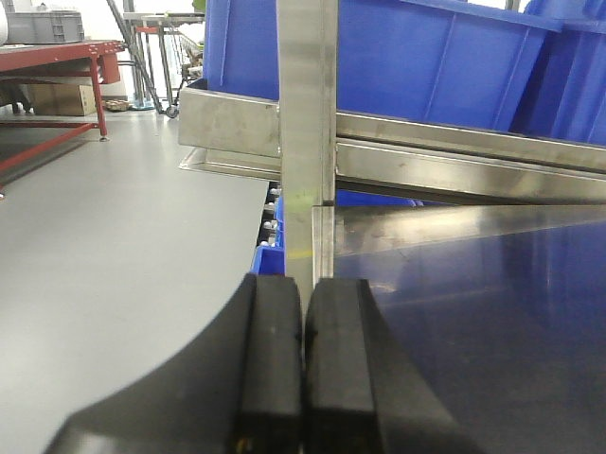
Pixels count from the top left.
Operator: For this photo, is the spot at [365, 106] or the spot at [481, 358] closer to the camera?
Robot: the spot at [481, 358]
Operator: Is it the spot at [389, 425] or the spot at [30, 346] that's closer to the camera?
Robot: the spot at [389, 425]
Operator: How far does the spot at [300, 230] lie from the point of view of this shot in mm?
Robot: around 565 mm
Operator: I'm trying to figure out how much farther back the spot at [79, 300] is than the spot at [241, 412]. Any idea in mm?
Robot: around 1492 mm
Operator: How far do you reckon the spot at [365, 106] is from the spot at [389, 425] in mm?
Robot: around 622 mm
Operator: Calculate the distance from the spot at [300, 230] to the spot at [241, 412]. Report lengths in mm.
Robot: around 495 mm
